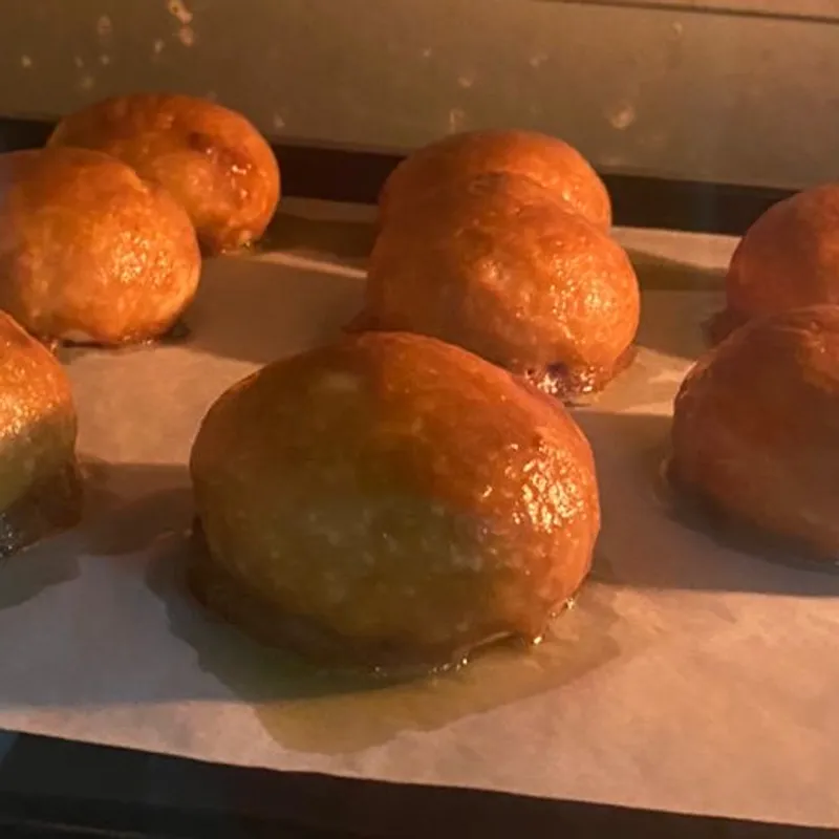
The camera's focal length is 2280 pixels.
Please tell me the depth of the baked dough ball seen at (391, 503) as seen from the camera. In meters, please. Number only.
0.450
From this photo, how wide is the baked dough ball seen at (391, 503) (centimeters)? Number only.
8.0
